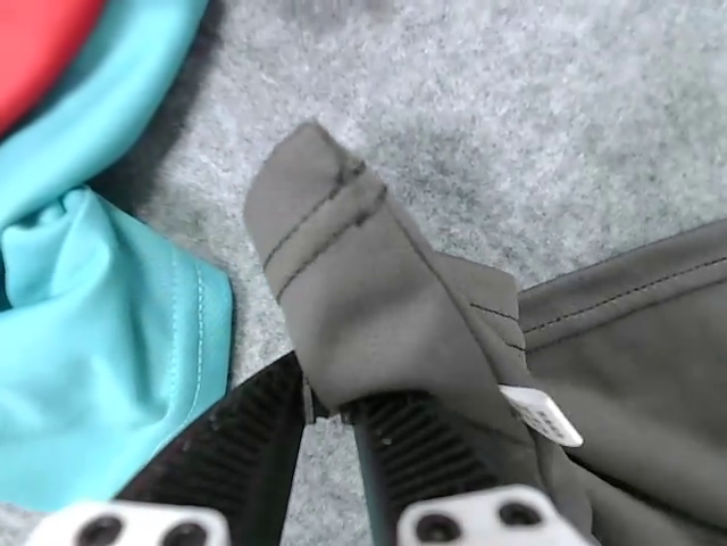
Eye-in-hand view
Operator: Is the camera closer to the spot at column 676, row 405 than to the spot at column 125, row 54? Return JSON.
Robot: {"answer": false}
Operator: Is the camera closer to the spot at column 317, row 494 than to the spot at column 66, row 262? Return JSON.
Robot: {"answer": false}
Operator: I'd like the distance from the camera to the spot at column 686, row 180. Give it in metres. Return JSON.
Robot: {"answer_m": 0.151}
Operator: Next, the distance between the spot at column 676, row 405 and the spot at column 66, row 262. Give it in metres. Return JSON.
Robot: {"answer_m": 0.165}
Operator: how far the spot at column 342, row 486 from the spot at column 620, row 51
Give it in metres. Return JSON.
Robot: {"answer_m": 0.150}
